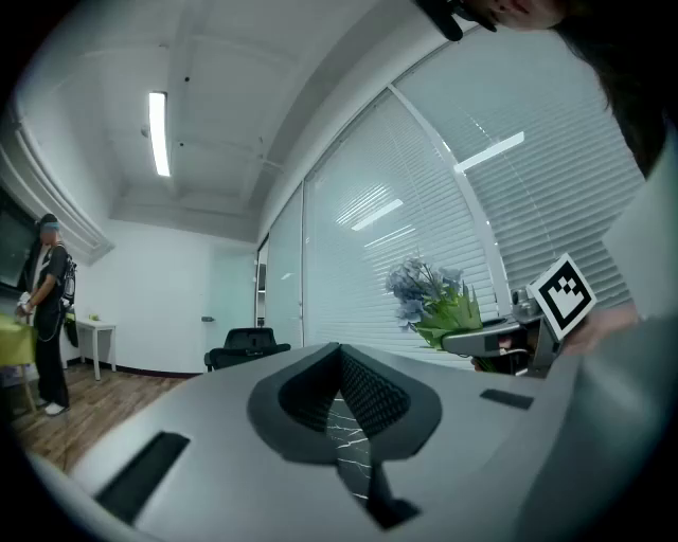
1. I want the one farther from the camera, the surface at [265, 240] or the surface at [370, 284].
surface at [265, 240]
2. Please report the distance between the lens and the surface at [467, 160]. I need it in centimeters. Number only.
39.8
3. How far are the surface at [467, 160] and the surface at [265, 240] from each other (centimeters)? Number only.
273.0
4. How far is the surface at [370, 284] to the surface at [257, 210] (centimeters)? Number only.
339.5
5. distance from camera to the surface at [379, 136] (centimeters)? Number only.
75.6
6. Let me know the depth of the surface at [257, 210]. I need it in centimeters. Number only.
315.2
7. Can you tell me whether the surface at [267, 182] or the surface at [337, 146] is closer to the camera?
surface at [337, 146]
